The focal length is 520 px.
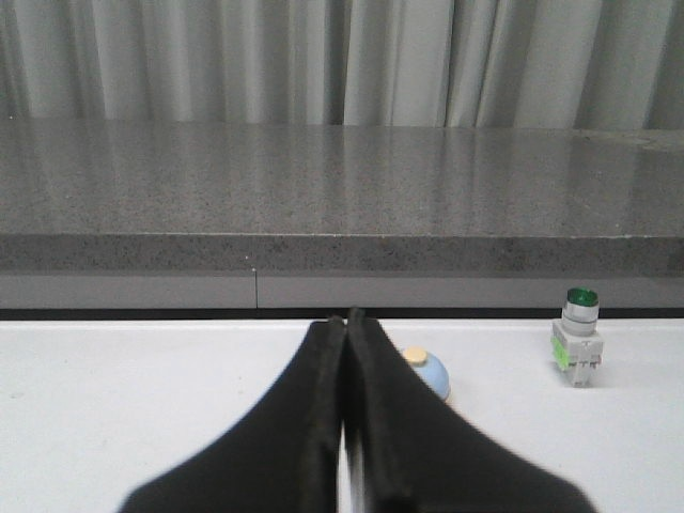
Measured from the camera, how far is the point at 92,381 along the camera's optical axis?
453 mm

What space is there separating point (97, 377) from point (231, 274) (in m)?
0.154

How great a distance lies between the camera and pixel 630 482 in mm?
365

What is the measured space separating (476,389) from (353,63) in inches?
30.22

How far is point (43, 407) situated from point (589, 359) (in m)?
0.449

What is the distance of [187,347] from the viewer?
0.503 meters

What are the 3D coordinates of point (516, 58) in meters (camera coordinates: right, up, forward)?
(0.365, 0.367, 1.109)

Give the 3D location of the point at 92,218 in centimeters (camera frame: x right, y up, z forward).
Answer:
(-26.0, 1.5, 54.8)

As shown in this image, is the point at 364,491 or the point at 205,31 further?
the point at 205,31

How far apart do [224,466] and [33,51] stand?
120.2 centimetres

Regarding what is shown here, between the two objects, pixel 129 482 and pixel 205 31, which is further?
pixel 205 31

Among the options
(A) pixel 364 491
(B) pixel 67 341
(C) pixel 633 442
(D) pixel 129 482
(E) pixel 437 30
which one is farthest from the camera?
(E) pixel 437 30

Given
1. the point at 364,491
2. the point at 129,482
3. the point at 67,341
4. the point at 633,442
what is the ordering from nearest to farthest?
the point at 364,491 < the point at 129,482 < the point at 633,442 < the point at 67,341

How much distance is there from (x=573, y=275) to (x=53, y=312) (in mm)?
538

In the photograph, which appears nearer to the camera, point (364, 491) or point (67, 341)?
point (364, 491)

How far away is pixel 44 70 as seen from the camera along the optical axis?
1.059 m

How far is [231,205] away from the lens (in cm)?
59.9

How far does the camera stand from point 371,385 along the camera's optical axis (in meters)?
0.088

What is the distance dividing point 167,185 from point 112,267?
0.173 m

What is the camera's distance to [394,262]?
53.1cm

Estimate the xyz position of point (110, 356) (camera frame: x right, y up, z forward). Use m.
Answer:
(-0.214, -0.114, 0.487)

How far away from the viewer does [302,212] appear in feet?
1.915

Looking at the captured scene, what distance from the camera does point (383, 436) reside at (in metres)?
0.071
